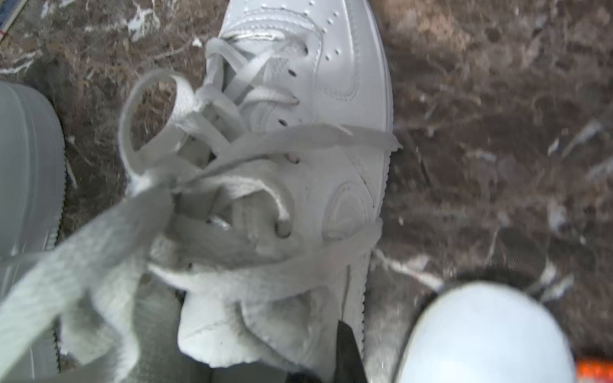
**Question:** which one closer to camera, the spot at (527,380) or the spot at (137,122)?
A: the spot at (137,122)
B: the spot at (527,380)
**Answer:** B

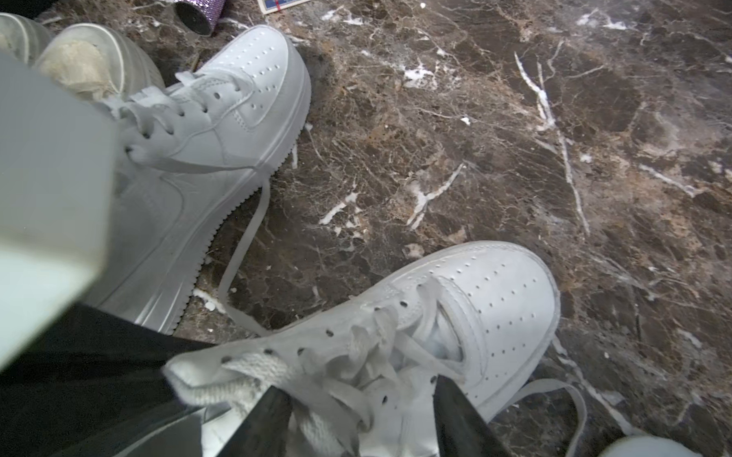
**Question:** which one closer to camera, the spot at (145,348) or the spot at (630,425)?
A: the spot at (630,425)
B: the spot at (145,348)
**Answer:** B

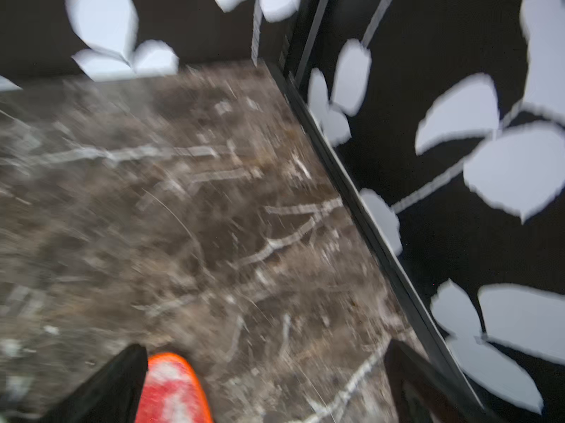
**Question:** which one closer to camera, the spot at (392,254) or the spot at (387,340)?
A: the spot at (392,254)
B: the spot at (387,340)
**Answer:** B

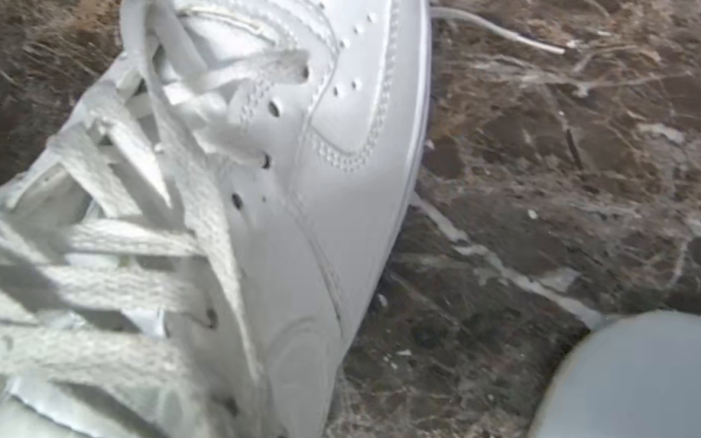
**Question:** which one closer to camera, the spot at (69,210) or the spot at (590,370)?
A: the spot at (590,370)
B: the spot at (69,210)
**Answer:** B

